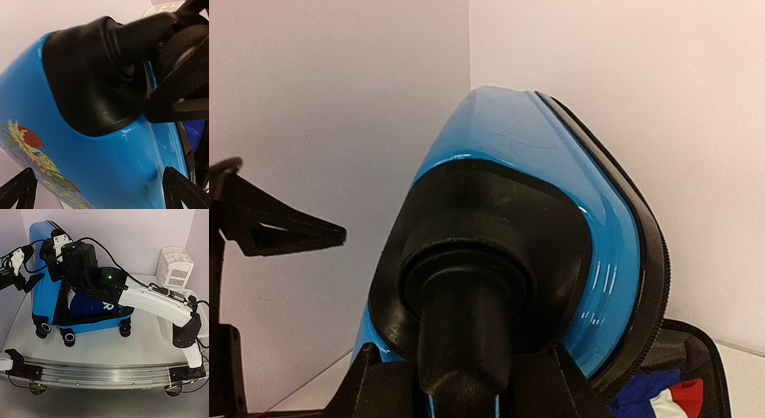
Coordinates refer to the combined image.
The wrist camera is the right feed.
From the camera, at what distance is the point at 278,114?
0.349 m

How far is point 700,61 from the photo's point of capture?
1.154ft

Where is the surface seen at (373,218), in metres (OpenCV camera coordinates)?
(-0.202, 0.016, 0.539)

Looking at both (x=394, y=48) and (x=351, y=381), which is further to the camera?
(x=394, y=48)

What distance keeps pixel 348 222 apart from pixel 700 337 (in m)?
0.697

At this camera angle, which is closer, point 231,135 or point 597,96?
point 231,135

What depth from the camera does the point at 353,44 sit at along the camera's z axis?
1.339 feet

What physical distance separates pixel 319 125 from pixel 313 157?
5.1 centimetres

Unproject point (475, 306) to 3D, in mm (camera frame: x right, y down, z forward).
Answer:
(-1, 24, 71)

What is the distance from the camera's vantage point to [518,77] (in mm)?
577

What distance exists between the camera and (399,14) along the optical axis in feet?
1.480

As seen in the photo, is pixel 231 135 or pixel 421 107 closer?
pixel 231 135

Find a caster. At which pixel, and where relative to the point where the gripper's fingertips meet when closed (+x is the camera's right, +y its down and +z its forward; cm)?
(466, 292), offset (-0.3, -3.1, -1.9)

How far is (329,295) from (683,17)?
0.783 m

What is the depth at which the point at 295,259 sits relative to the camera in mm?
418

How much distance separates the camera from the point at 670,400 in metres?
0.377

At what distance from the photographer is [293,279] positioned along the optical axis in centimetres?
42.2
